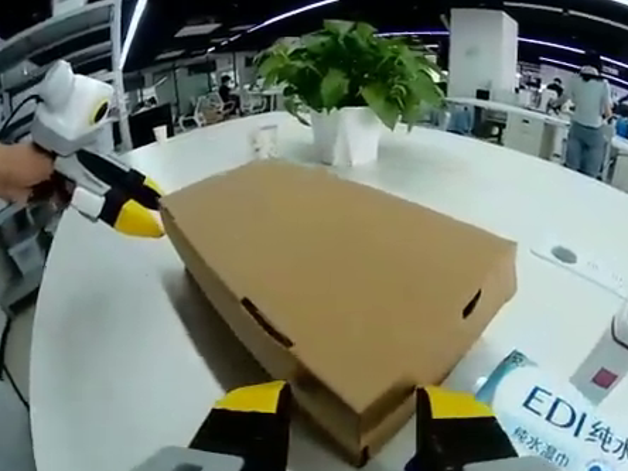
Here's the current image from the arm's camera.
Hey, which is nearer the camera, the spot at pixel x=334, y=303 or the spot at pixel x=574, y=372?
spot at pixel x=334, y=303

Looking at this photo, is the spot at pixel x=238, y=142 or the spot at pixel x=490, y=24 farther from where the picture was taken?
spot at pixel x=490, y=24

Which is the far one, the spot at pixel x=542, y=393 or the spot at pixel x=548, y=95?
spot at pixel x=548, y=95

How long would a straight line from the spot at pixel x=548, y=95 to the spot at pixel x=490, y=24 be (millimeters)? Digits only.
1592

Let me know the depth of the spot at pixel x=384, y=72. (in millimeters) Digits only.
487

